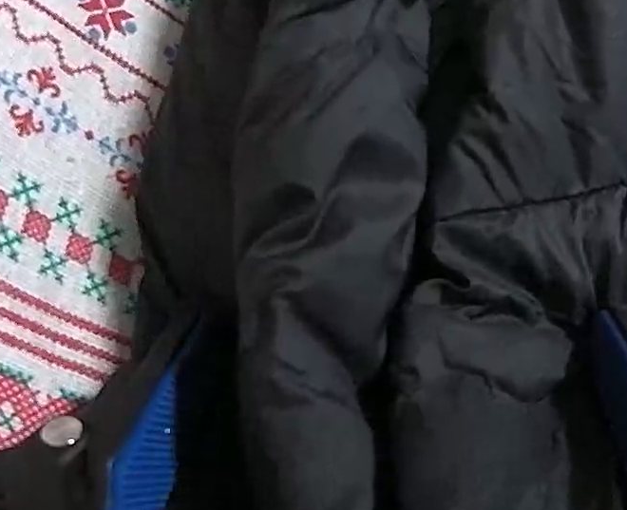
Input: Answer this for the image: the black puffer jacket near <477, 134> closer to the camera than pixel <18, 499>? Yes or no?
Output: no
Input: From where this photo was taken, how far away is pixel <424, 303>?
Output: It's roughly 9.7 centimeters from the lens.
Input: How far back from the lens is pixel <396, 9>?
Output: About 10.4 centimeters from the camera.
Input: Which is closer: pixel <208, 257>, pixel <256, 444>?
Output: Should be pixel <256, 444>.
